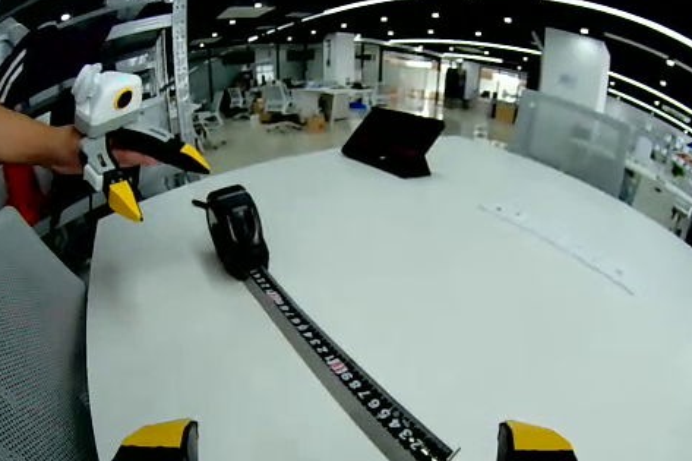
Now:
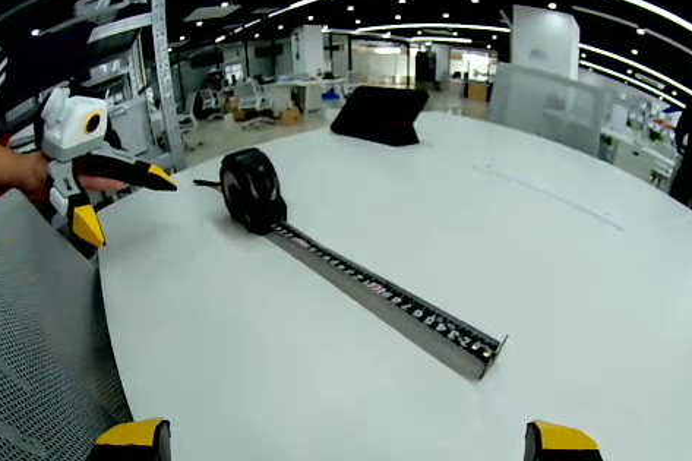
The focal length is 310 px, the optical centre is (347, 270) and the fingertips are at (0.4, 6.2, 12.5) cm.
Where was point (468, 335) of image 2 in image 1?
[421, 437]
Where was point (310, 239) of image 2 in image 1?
[285, 293]
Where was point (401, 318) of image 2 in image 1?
[354, 405]
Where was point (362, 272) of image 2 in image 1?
[328, 344]
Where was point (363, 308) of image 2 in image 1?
[321, 384]
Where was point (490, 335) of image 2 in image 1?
[443, 441]
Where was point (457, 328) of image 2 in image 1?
[411, 427]
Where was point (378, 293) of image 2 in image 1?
[337, 373]
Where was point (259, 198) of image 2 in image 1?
[239, 242]
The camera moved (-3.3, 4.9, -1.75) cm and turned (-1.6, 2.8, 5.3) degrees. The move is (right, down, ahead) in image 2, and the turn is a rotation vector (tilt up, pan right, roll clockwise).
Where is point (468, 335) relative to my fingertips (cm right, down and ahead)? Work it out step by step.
Match in image 1: (421, 437)
Lens distortion: too large to triangulate
Depth ~ 18.5 cm
Right of the camera ~ 7.8 cm
Down from the camera ~ 4.2 cm
Offset = (right, down, depth) - fingertips = (7.8, 4.2, 18.5) - (0.4, 6.2, 12.5) = (7.4, -2.0, 6.0) cm
Between the fingers? no
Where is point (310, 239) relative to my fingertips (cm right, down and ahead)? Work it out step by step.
Match in image 1: (285, 293)
Lens distortion: small
Without the rotation = (285, 293) rotated by (1.6, -2.8, -5.3) degrees = (271, 291)
Disparity in y = 291 - 239 = 52 px
Pixels from centre = 291 - 270 = 21 px
Depth = (focal length * move down - pixels from centre * move ahead) / disparity = (310 * 4.9 - 21 * (-1.75)) / 52 = (1519 - (-36.75)) / 52 = 1555.75 / 52 = 29.9 cm
Right of the camera = (x - centre x) * depth / focal length = (310 - 347) * 29.9 / 310 = -3.6 cm
Down from the camera = (y - centre y) * depth / focal length = (239 - 270) * 29.9 / 310 = -3.0 cm
Offset = (right, down, depth) - fingertips = (-3.6, -3.0, 29.9) - (0.4, 6.2, 12.5) = (-4.0, -9.2, 17.4) cm
Between the fingers? no
